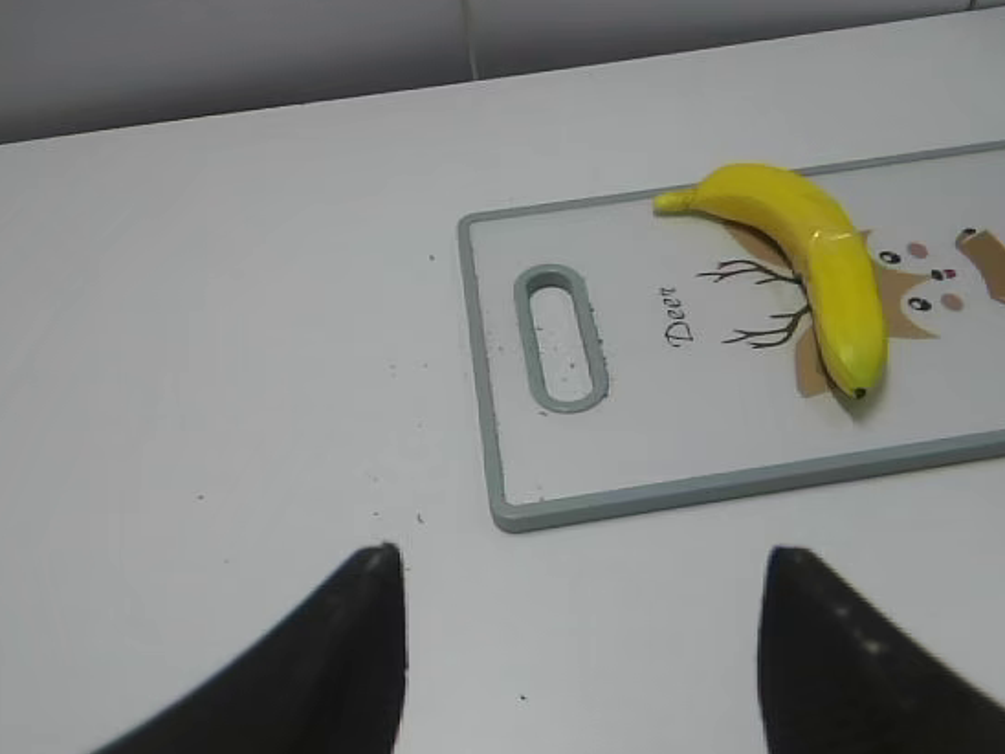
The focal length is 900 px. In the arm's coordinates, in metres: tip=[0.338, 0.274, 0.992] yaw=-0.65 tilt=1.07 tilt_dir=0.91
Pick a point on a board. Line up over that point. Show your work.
Board: pixel (505, 422)
Going straight down, the gripper lands: below the image
Gap right in the image ~ -0.028 m
Gap up in the image ~ 0.221 m
Image right, in the arm's axes = (cos(yaw), sin(yaw)) = (cos(-0.65), sin(-0.65)) = (0.796, -0.605)
Image up, in the arm's axes = (-sin(yaw), cos(yaw)) = (0.605, 0.796)
Move = gap right * image right + gap up * image up = -0.028 * (0.796, -0.605) + 0.221 * (0.605, 0.796) = (0.111, 0.193) m
Goal = tip + move = (0.338, 0.274) + (0.111, 0.193) = (0.449, 0.467) m
Length of the move = sqrt(0.111**2 + 0.193**2) = 0.223 m
Lined up before moving (within 0.02 m)? 0.223 >= 0.02, so no
